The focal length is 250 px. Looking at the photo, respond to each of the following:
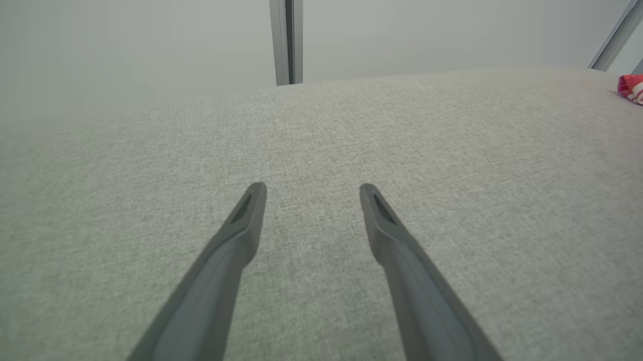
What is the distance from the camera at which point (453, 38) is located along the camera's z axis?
1.991ft

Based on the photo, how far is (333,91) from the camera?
265 mm

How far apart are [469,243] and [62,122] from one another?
1.149 feet

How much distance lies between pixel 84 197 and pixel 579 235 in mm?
284

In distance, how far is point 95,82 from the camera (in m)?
0.460

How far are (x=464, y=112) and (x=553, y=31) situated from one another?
76.9 centimetres

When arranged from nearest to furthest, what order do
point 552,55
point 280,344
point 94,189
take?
point 280,344
point 94,189
point 552,55

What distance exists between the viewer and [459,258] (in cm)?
11.5

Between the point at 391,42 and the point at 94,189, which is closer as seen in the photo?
the point at 94,189

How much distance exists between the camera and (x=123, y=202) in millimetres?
140

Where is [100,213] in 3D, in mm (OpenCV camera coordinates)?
(-124, 23, 134)

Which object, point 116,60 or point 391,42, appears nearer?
point 116,60

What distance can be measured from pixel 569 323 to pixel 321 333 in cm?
10.4

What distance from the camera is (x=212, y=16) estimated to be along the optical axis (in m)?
0.449

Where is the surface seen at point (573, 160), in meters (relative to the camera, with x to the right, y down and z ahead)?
(0.188, -0.009, 0.174)

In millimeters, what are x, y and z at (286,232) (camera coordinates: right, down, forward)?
(-17, 31, 125)

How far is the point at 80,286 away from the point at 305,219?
106 mm

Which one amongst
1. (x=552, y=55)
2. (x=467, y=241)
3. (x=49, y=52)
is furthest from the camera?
(x=552, y=55)

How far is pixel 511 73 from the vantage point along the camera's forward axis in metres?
0.343

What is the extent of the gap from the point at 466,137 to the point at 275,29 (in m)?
0.457

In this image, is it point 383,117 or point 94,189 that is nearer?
point 94,189

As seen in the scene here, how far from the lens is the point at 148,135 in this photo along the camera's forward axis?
0.647 ft

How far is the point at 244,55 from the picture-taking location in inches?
20.08
